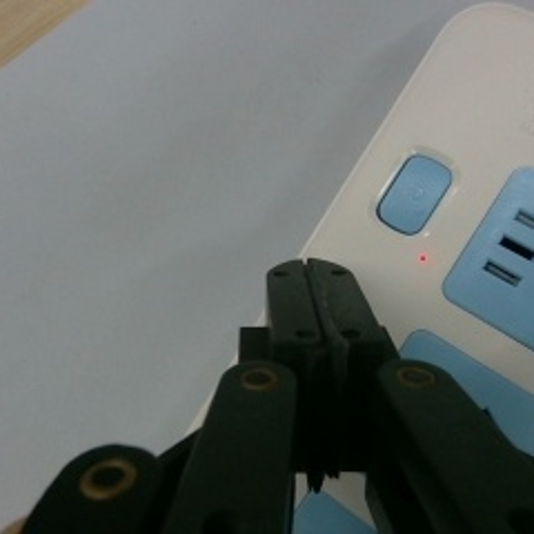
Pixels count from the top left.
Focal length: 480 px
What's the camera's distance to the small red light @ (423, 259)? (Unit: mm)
107 mm
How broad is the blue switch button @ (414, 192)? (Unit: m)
0.01 m
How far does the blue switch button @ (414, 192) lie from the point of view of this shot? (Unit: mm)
110 mm
